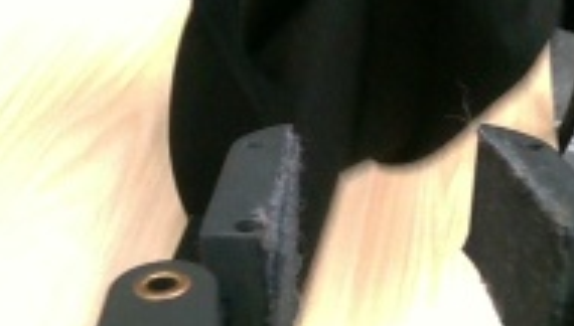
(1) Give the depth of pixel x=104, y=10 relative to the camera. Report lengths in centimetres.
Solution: 42 centimetres.
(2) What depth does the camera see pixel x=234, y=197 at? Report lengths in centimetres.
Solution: 8 centimetres.
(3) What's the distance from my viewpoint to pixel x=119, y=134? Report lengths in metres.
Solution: 0.35 metres.
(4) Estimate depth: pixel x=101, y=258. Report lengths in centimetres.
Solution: 29 centimetres.
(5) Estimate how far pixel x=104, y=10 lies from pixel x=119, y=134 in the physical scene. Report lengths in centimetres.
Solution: 11 centimetres.
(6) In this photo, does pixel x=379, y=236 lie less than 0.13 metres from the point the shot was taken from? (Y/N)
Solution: N.
